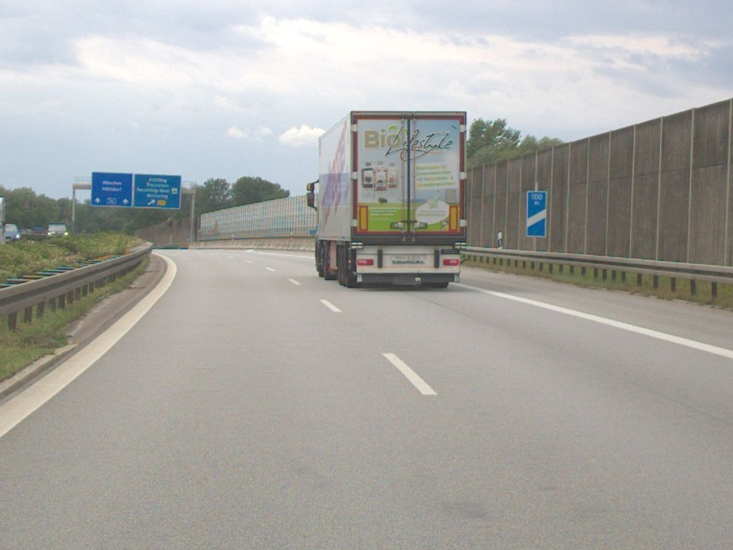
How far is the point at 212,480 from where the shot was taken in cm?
1314

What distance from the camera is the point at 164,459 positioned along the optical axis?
14193 mm

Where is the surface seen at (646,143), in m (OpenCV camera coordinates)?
(7.80, -3.64, 62.08)

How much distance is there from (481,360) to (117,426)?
884cm

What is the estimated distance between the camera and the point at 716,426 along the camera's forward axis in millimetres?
16958

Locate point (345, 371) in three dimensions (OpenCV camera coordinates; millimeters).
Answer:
(-220, 984, 22920)

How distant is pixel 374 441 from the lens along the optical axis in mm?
15492

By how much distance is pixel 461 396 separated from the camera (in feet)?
64.3

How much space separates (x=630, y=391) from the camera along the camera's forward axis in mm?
20218

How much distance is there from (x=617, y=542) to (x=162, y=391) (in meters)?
9.71

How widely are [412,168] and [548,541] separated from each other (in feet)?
125

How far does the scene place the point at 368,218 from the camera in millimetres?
48641

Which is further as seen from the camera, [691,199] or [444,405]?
[691,199]

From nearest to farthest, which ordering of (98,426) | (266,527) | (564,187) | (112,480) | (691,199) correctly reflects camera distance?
(266,527)
(112,480)
(98,426)
(691,199)
(564,187)

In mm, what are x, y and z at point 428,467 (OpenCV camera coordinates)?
(384, 1186, 13841)

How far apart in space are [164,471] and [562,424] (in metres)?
4.27

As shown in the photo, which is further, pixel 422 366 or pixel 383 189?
pixel 383 189

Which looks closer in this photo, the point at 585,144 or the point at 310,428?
the point at 310,428

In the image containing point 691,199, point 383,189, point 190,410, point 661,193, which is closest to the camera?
point 190,410

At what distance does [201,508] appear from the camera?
469 inches

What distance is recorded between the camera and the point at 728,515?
1171 centimetres

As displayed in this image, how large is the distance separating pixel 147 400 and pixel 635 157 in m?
46.1

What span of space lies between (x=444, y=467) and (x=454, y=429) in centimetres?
269
